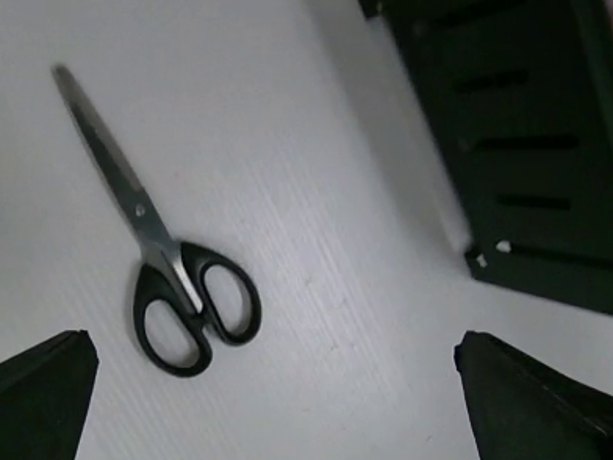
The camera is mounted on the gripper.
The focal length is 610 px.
### How far away from the viewer does the spot at (x=424, y=215) sit?
14.3 inches.

### From this vantage point, how far off is the spot at (x=171, y=66)?
11.5 inches.

### Between the spot at (x=50, y=75) and the spot at (x=490, y=316), which is at greater depth?
The spot at (x=490, y=316).

### Has the spot at (x=161, y=255) got more than 30 inches of space between it and the camera?
No.

### For this image, determine the depth of the spot at (x=255, y=169).
12.4 inches.

### For the log: distance between the spot at (x=424, y=215) and the spot at (x=490, y=316)?
3.4 inches.

### Where along the depth axis is the spot at (x=94, y=432), counting from the camera?
11.5 inches.

